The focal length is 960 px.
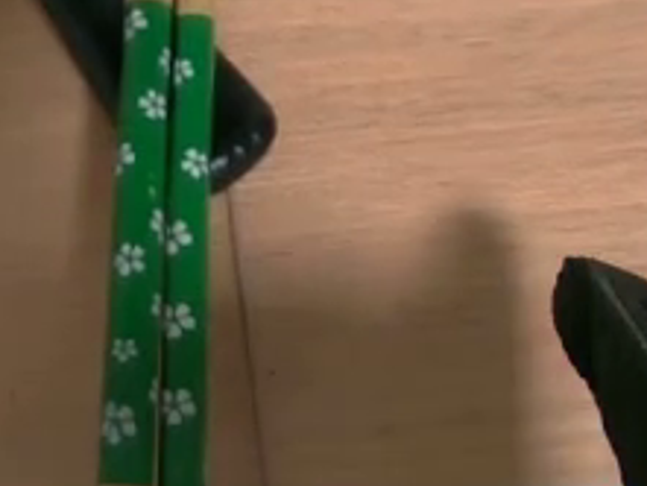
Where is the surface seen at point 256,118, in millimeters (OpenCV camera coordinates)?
(-12, -21, 165)

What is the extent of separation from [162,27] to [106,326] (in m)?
0.051

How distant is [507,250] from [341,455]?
0.045m

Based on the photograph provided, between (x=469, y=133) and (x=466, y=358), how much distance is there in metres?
0.040

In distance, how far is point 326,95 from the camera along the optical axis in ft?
0.571

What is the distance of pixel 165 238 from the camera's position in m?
0.150

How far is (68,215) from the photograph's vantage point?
158 mm

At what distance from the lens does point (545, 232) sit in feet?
0.570

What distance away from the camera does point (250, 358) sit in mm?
156

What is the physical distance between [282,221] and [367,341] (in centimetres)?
2.4

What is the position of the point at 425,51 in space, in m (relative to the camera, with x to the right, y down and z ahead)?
(0.017, -0.034, 0.181)

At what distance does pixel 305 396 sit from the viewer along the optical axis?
15.7cm

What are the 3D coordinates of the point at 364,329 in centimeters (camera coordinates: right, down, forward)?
(0.6, 1.4, 16.2)

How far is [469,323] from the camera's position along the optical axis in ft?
0.545

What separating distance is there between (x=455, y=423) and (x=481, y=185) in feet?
0.135

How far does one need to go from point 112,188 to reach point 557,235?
0.075 m

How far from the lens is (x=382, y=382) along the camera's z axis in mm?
160

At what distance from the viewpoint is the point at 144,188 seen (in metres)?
0.150
